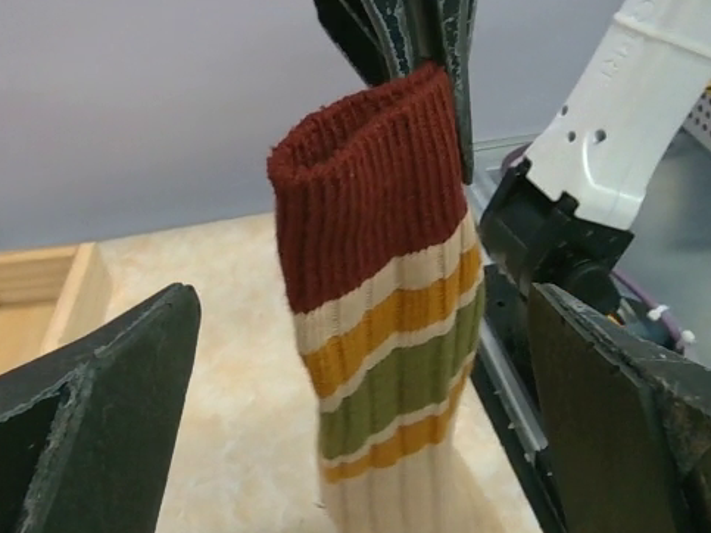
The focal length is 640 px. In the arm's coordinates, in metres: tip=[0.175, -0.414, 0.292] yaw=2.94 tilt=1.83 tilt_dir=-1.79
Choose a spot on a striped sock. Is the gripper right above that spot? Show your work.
Striped sock: at (381, 262)
Going straight down, the gripper lands at: (359, 301)
Gap right in the picture ≈ 0.006 m
Gap up in the picture ≈ 0.011 m
Picture right, in the arm's axes = (cos(yaw), sin(yaw)) = (cos(2.94), sin(2.94)) = (-0.980, 0.200)
Picture up, in the arm's axes = (-sin(yaw), cos(yaw)) = (-0.200, -0.980)
Move = gap right × picture right + gap up × picture up = 0.006 × (-0.980, 0.200) + 0.011 × (-0.200, -0.980) = (-0.008, -0.010) m
Target = tip + move = (0.175, -0.414) + (-0.008, -0.010) = (0.167, -0.424) m
Distance to move = √((-0.008)² + (-0.010)²) = 0.013 m
Lined up (within 0.02 m)? 0.013 < 0.02, so yes
